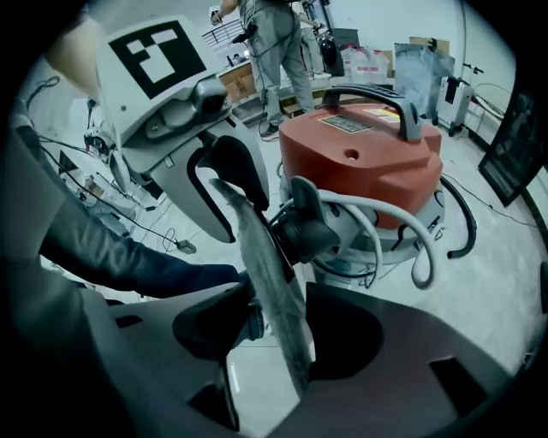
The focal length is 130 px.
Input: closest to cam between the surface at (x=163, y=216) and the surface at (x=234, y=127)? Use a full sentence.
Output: Of the surface at (x=163, y=216) and the surface at (x=234, y=127), the one in front from the camera's view is the surface at (x=234, y=127).
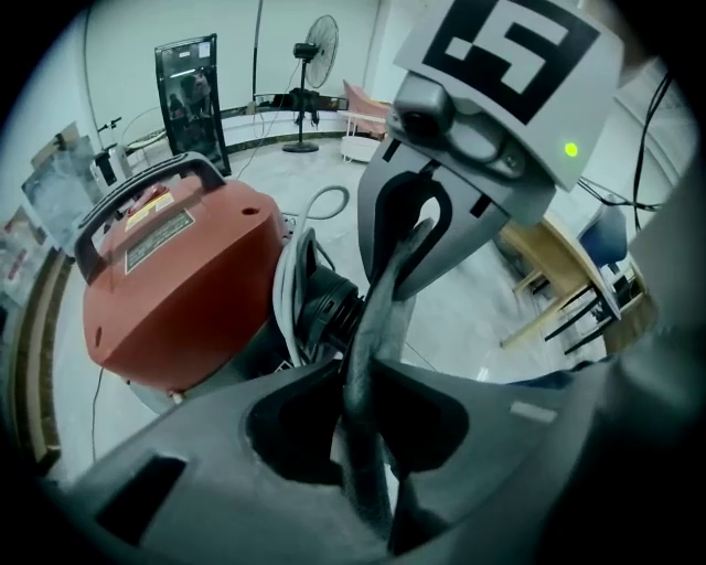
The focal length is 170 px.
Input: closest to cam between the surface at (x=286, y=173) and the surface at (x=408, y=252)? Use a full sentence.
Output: Of the surface at (x=286, y=173) and the surface at (x=408, y=252), the one in front from the camera's view is the surface at (x=408, y=252).
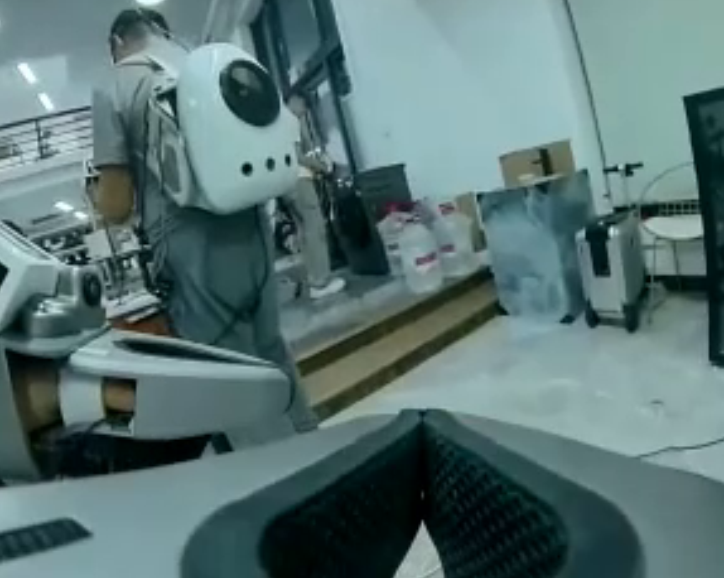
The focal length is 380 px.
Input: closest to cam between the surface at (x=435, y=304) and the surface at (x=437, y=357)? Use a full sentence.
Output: Of the surface at (x=435, y=304) and the surface at (x=437, y=357), the one in front from the camera's view is the surface at (x=437, y=357).
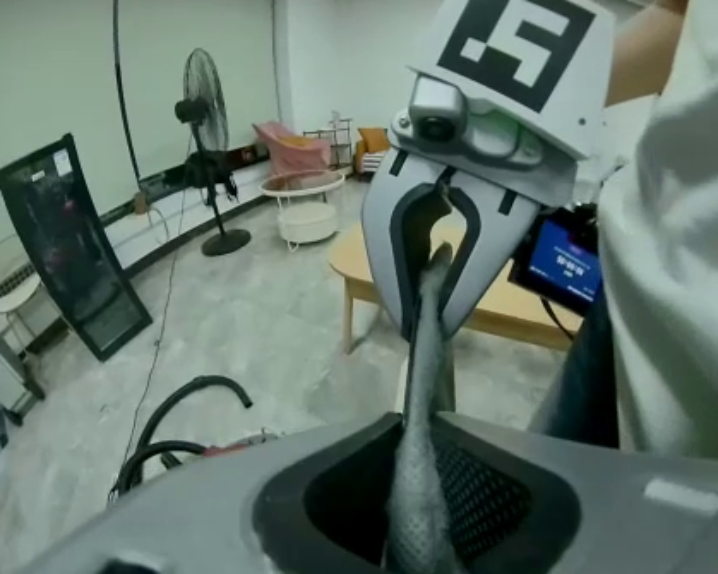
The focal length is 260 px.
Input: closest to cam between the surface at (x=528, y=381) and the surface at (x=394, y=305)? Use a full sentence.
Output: Of the surface at (x=528, y=381) and the surface at (x=394, y=305), the one in front from the camera's view is the surface at (x=394, y=305).
